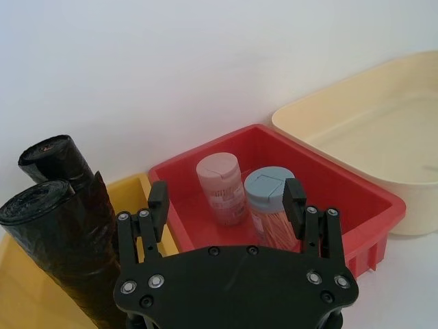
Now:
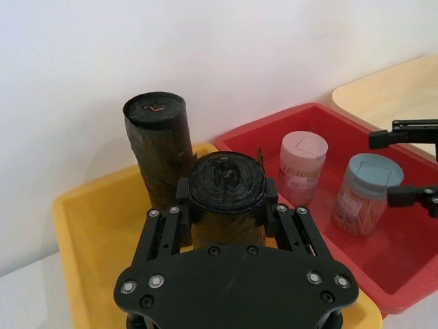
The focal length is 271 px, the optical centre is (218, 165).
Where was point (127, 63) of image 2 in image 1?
[40, 118]
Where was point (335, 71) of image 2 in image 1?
[274, 92]
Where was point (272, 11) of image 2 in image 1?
[173, 54]
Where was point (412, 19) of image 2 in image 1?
[356, 29]
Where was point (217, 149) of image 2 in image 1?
[148, 180]
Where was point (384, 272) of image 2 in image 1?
hidden
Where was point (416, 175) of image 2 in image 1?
[331, 183]
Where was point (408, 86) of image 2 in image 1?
[379, 92]
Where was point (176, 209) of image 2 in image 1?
on the gripper
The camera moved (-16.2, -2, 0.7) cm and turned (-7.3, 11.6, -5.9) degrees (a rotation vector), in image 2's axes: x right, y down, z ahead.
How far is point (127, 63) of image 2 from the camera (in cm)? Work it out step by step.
In image 1: (40, 118)
Lens distortion: small
With the camera's turn undone = (40, 118) rotated by (7.3, -11.6, 5.9) degrees = (-52, 43)
Parallax in x = -52 - 127 = -179 px
Pixels from centre = -52 - 218 = -270 px
Depth = (focal length * move right - pixels from centre * move ahead) / parallax = (271 * (-16.2) - (-270) * 0.7) / (-179) = (-4390.2 - (-189)) / (-179) = -4201.2 / (-179) = 23.5 cm
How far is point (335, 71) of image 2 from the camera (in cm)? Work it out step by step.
In image 1: (274, 92)
Lens distortion: small
With the camera's turn undone = (274, 92) rotated by (7.3, -11.6, 5.9) degrees = (229, 59)
Parallax in x = 229 - 335 = -106 px
Pixels from centre = 229 - 218 = 11 px
Depth = (focal length * move right - pixels from centre * move ahead) / parallax = (271 * (-16.2) - 11 * 0.7) / (-106) = (-4390.2 - 7.7) / (-106) = -4397.9 / (-106) = 41.5 cm
